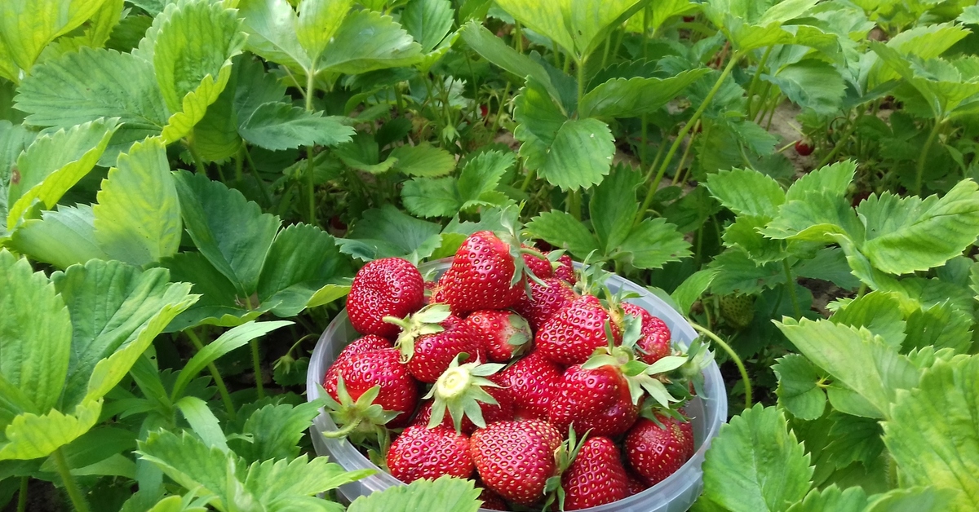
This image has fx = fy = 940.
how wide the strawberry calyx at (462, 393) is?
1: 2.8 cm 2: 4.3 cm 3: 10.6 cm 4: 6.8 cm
1: 2.8 cm
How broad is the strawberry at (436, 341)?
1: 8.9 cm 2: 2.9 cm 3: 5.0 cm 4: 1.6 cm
2: 2.9 cm
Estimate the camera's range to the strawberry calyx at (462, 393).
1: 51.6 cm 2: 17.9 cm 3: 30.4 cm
3: 30.4 cm
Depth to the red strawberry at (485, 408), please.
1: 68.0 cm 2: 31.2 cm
2: 31.2 cm
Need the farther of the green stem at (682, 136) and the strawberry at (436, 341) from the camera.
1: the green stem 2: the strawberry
1: the green stem
